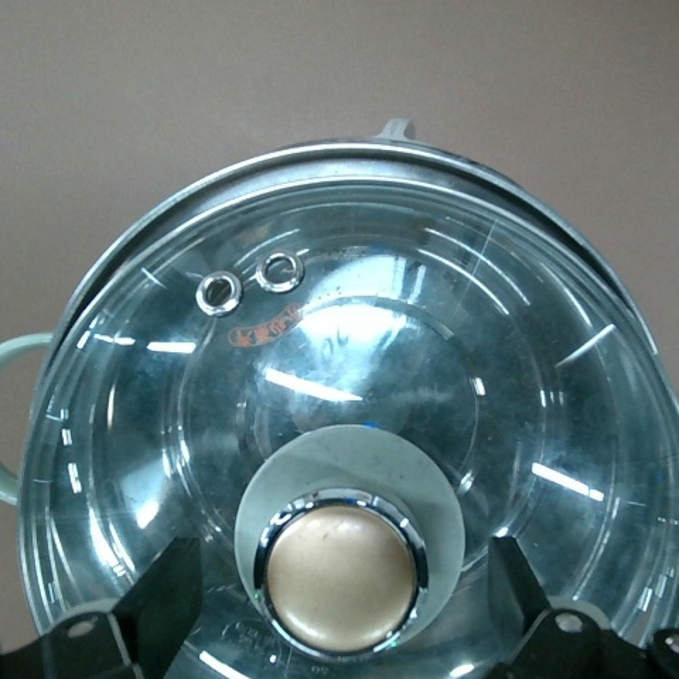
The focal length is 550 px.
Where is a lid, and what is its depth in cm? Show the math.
Location: (344, 286)
Edges: (33, 409), (678, 409)
Apparent span = 678 − 33 = 645 px
True span ≈ 22.3 cm
Distance from the camera = focal length × true span ÷ apparent span = 550 × 22.3 ÷ 645 = 19.0 cm
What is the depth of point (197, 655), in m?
0.20
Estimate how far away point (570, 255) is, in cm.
18.0
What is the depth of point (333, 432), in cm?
16.4
